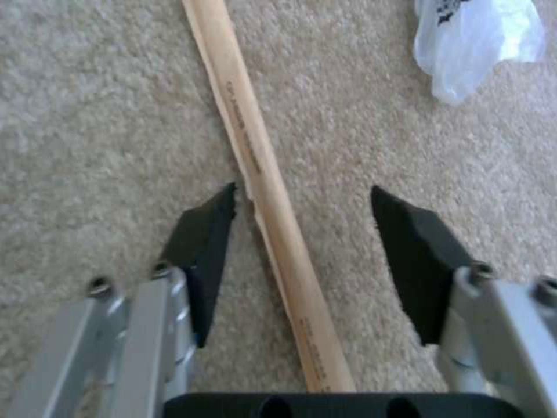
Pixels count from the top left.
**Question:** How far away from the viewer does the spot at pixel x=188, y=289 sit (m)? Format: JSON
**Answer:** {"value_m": 0.086}

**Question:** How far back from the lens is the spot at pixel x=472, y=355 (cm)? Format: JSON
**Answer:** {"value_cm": 8.2}

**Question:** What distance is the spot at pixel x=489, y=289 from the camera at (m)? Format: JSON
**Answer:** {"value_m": 0.072}

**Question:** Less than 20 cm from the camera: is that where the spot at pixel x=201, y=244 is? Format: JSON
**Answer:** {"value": true}

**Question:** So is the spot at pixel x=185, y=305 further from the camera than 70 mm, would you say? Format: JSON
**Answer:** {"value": true}

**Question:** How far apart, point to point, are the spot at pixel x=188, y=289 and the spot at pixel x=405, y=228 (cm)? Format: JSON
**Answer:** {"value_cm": 8.0}

